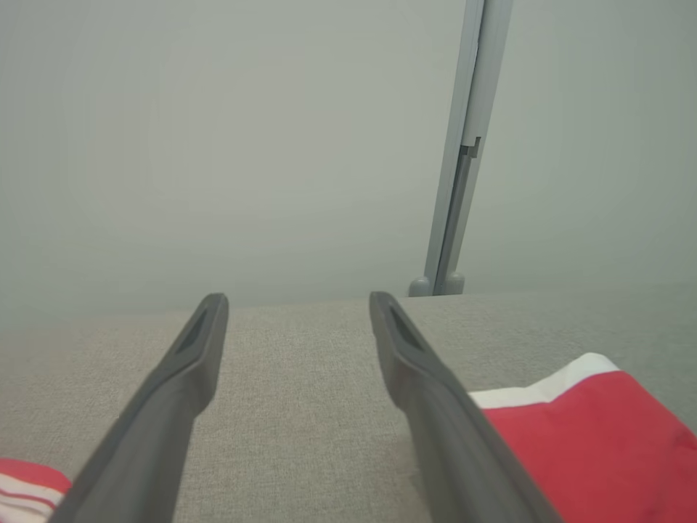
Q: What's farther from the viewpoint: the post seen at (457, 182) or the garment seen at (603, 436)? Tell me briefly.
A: I think the post.
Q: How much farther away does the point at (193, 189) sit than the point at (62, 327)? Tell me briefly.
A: The point at (193, 189) is 22.4 cm farther back.
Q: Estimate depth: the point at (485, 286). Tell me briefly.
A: Close to 79.3 cm.
